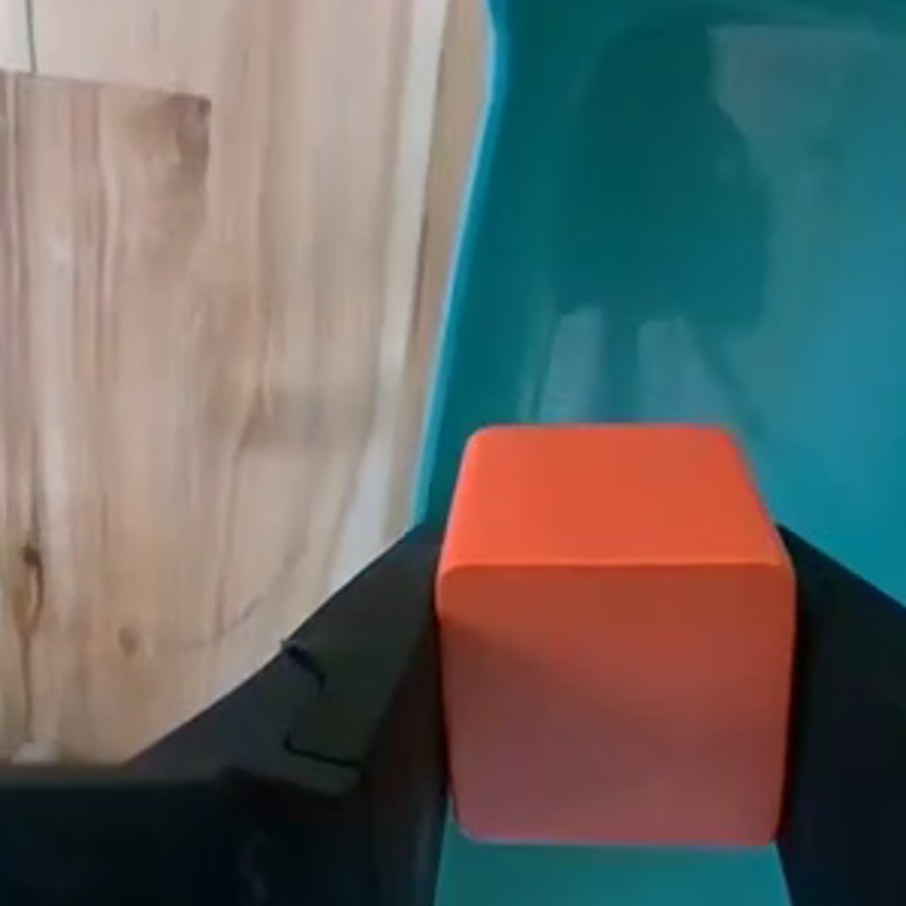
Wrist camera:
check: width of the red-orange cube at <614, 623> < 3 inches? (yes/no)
Yes
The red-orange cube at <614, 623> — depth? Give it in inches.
3.2
